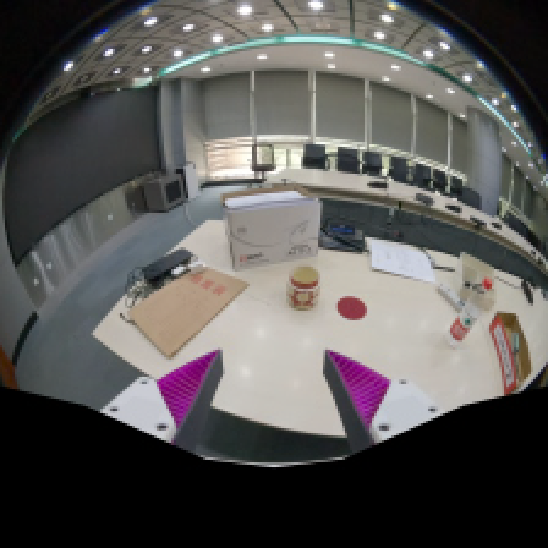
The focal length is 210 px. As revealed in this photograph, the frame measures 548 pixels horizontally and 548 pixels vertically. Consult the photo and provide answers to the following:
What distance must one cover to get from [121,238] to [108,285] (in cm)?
131.9

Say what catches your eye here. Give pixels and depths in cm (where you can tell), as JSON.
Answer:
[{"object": "flat dark red disc", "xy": [351, 309], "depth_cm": 58.3}, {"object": "white box", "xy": [272, 226], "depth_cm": 67.6}, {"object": "orange-red packet", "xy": [510, 358]}, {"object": "red cap", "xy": [488, 285]}, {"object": "white table", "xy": [258, 343], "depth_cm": 50.0}, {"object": "wooden board", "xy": [187, 309], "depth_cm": 58.1}]

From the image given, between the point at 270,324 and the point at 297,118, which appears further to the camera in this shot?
the point at 297,118

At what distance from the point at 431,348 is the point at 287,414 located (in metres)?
0.423

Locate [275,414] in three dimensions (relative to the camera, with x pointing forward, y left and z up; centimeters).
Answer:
(35.3, 0.0, -27.9)

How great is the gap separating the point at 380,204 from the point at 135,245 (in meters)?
2.991

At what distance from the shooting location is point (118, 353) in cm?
43.8

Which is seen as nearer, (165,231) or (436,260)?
(436,260)

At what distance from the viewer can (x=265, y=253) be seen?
2.389 ft

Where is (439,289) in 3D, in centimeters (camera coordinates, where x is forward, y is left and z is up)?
(61.7, -60.9, -6.3)

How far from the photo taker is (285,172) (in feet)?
7.467

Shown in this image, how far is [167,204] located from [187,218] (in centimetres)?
74.9

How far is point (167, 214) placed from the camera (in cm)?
338.4

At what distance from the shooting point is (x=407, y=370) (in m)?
0.403

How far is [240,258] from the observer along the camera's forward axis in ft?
2.326

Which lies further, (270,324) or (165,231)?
(165,231)

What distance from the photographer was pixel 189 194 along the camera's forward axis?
3.799 m

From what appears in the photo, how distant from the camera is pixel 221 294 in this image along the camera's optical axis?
636 mm
